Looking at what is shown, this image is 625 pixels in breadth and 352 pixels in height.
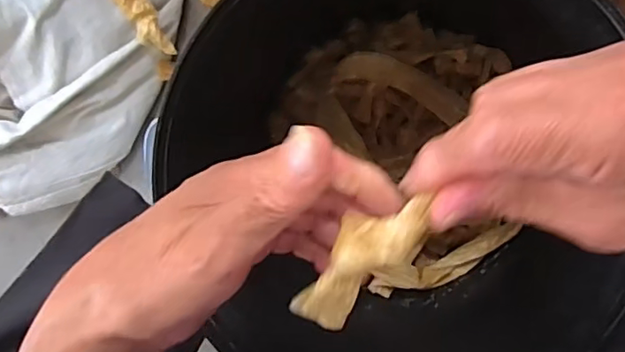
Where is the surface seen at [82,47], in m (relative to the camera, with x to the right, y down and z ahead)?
(-0.283, -0.159, 0.717)

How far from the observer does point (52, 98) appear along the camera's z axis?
721mm

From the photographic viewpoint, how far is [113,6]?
702mm

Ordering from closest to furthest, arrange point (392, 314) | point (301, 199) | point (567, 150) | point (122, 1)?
point (567, 150) < point (301, 199) < point (392, 314) < point (122, 1)

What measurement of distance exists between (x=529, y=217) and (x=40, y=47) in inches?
26.30

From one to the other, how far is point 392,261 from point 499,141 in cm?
6.1

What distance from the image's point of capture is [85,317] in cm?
22.6

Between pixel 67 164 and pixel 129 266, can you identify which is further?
pixel 67 164

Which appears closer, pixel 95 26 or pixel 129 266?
pixel 129 266

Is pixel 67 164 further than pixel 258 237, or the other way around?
pixel 67 164

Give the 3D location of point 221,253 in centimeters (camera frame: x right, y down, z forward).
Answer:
(-3.3, 2.9, 20.9)

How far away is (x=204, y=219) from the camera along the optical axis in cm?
21.3

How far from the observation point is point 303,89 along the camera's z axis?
59.0 cm

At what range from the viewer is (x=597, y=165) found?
0.576 feet

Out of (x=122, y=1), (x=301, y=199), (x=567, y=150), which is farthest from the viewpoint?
(x=122, y=1)

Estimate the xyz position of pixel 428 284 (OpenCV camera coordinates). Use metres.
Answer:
(0.121, 0.113, 0.573)

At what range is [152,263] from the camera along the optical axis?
0.216 meters

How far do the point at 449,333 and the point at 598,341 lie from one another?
168mm

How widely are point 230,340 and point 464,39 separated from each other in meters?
0.391

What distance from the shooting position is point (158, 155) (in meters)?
0.356

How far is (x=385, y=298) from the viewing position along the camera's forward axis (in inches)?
22.48

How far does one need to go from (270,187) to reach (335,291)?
2.09 inches

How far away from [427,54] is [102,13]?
1.328 ft
